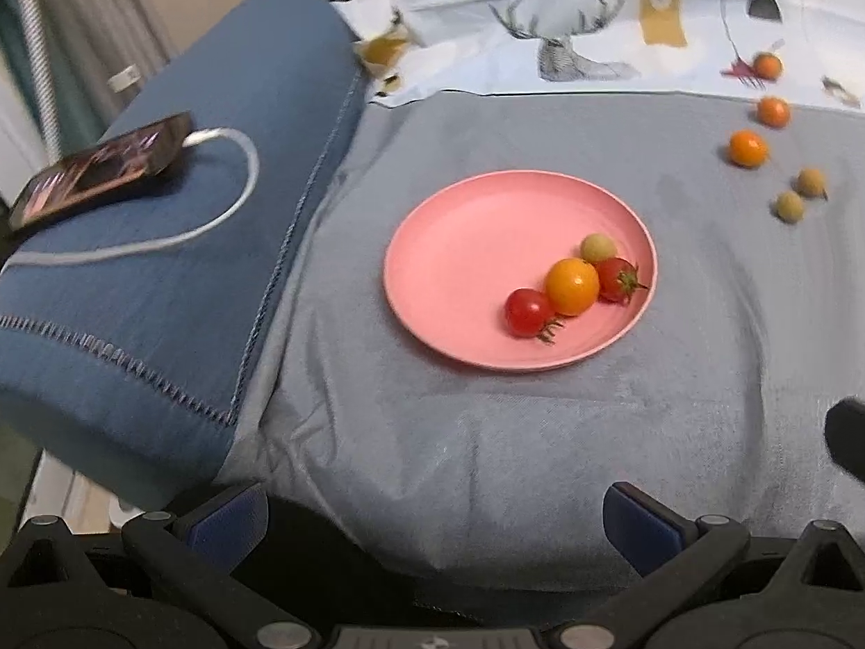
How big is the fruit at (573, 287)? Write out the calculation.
True size ≈ 3.7 cm
Edges: (560, 260), (585, 310)
Size in pixels = √((585 − 560)² + (310 − 260)²) = 56 px
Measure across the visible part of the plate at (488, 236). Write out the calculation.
True size ≈ 19.8 cm
Edges: (383, 270), (656, 270)
Size in pixels = 656 − 383 = 273 px
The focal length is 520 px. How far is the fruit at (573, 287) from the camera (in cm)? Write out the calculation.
Depth = focal length × true size / size in pixels = 520 × 3.7 / 56 = 34.4 cm
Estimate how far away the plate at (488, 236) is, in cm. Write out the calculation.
Depth = focal length × true size / size in pixels = 520 × 19.8 / 273 = 37.7 cm
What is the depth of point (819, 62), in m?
0.48
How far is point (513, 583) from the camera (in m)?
0.29
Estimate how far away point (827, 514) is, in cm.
23.6
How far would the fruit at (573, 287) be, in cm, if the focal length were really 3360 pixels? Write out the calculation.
Depth = focal length × true size / size in pixels = 3360 × 3.7 / 56 = 222.0 cm
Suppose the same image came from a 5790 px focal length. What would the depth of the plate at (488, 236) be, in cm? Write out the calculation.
Depth = focal length × true size / size in pixels = 5790 × 19.8 / 273 = 419.9 cm
